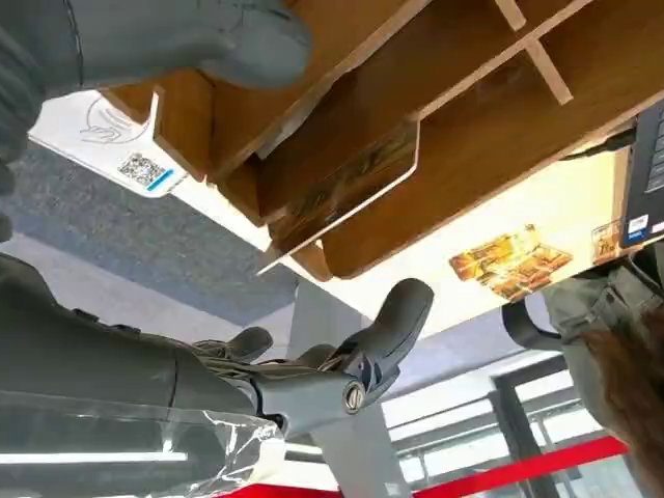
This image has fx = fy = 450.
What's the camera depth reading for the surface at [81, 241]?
148.6 cm

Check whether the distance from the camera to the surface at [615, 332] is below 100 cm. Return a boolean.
true

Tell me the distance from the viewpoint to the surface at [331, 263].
17.8 cm

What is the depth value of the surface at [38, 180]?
125.5 cm

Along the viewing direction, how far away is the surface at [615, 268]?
69.8 cm

